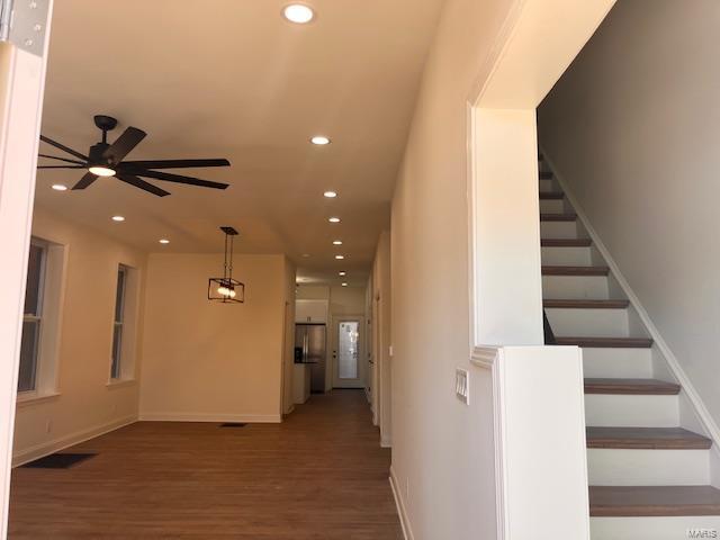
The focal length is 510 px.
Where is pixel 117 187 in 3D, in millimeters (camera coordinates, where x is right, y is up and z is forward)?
(-2383, 813, 4973)

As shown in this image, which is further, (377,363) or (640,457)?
(377,363)

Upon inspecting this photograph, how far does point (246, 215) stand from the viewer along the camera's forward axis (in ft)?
19.6

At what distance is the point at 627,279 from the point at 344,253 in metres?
5.94

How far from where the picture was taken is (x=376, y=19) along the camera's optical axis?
234 cm

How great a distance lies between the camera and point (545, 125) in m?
4.20

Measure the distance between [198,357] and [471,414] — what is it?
24.7ft

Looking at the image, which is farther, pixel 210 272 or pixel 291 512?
pixel 210 272

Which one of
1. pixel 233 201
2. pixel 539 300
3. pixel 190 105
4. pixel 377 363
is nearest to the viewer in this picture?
pixel 539 300

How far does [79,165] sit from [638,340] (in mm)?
3543

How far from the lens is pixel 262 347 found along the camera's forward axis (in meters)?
8.41

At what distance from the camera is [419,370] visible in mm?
2951

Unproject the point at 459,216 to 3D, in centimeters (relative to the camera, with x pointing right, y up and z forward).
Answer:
(35, 19, 176)

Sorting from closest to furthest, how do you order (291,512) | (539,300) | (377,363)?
1. (539,300)
2. (291,512)
3. (377,363)

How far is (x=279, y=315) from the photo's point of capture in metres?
8.49

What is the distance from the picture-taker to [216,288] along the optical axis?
845 centimetres

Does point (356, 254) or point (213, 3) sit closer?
point (213, 3)

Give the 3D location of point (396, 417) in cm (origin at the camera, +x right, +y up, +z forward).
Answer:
(34, -137, 467)

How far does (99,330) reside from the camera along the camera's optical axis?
274 inches

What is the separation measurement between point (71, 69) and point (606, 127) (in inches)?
124

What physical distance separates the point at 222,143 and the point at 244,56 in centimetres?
126

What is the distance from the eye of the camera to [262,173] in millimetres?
4496

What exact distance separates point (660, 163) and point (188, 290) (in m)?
7.50
